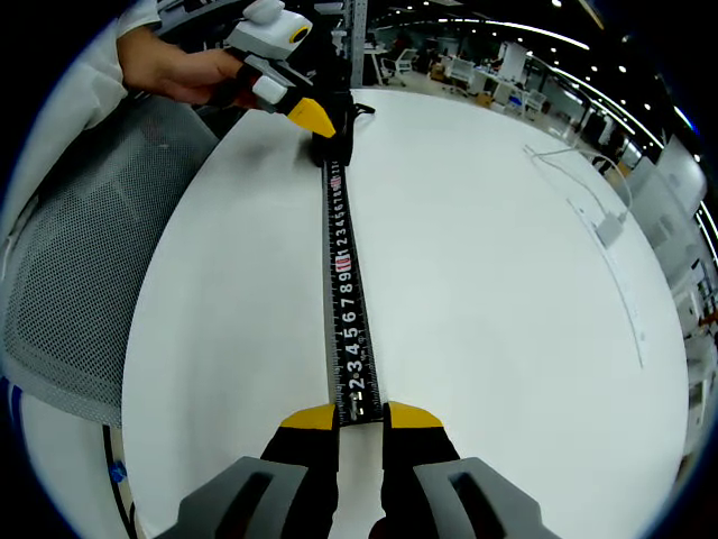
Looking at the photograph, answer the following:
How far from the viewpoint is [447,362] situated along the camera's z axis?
13.9cm

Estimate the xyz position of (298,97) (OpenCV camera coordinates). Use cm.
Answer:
(-6.4, -19.0, 18.0)

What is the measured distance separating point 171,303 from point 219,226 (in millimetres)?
83

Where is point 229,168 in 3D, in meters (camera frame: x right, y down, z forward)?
(-0.173, -0.151, 0.248)

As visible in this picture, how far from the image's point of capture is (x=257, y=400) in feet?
0.400

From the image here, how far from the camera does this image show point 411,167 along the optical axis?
9.15 inches

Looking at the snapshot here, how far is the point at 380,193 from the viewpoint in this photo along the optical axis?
20.9 cm

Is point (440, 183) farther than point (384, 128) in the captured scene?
No

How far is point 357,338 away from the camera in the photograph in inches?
5.45

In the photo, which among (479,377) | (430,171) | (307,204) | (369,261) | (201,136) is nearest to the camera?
(479,377)

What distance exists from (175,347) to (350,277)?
0.142 metres

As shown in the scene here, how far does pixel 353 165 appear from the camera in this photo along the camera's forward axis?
0.231 m

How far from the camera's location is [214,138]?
30.3 cm

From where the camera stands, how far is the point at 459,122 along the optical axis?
0.325m

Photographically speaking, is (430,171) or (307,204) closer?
(307,204)

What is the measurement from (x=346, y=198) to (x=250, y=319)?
0.132 meters

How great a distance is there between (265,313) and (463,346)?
13.4cm

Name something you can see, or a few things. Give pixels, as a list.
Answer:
- mesh chair (79, 248)
